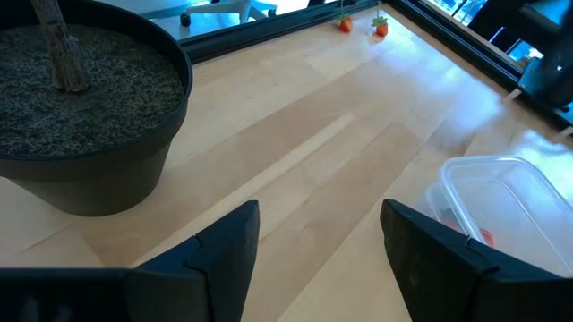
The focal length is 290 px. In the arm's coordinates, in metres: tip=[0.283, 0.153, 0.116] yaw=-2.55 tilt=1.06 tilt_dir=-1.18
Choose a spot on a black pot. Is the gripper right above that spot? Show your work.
Black pot: at (94, 183)
Going straight down, the gripper lands at: (241, 299)
Gap right in the picture ≈ -0.098 m
Gap up in the picture ≈ 0.035 m
Picture right, in the arm's axes = (cos(yaw), sin(yaw)) = (cos(-2.55), sin(-2.55)) = (-0.830, -0.558)
Picture up, in the arm's axes = (-sin(yaw), cos(yaw)) = (0.558, -0.830)
Move = gap right * picture right + gap up * picture up = -0.098 * (-0.830, -0.558) + 0.035 * (0.558, -0.830) = (0.101, 0.026) m
Target = tip + move = (0.283, 0.153) + (0.101, 0.026) = (0.384, 0.179) m
Length of the move = sqrt(0.101^2 + 0.026^2) = 0.104 m
Lined up (within 0.02 m)? 0.104 >= 0.02, so no
